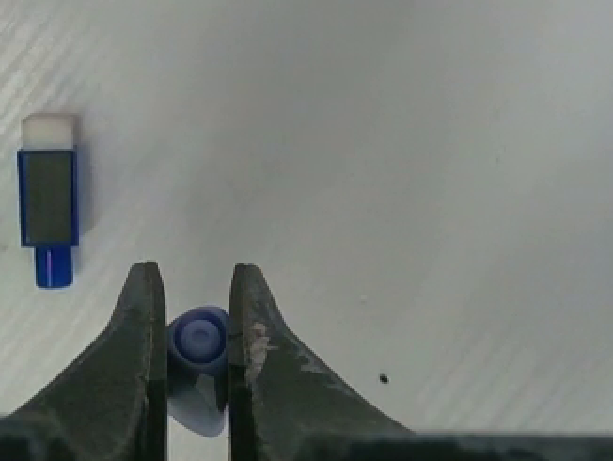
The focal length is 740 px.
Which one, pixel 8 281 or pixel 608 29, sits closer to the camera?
pixel 8 281

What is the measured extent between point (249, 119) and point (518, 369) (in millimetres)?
101

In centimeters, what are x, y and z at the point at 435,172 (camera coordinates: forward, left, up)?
(19.0, -3.2, 1.5)

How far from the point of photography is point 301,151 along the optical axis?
18.1cm

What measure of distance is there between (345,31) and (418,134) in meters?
0.032

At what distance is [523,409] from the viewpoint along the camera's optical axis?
21.2 centimetres

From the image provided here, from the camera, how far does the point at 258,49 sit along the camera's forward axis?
0.566 feet

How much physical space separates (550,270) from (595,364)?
31 mm

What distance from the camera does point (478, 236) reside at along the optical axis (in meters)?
0.197

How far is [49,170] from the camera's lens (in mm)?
157

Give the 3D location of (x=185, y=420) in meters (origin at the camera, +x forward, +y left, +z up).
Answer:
(0.133, 0.022, -0.034)

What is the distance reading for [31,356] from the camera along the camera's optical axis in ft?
0.576

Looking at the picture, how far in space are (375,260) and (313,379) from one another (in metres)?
0.101

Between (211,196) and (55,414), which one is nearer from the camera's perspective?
(55,414)

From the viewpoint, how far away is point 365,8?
6.96 inches

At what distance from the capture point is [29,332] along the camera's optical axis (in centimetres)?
17.4

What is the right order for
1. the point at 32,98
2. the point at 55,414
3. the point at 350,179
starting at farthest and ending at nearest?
the point at 350,179 > the point at 32,98 > the point at 55,414
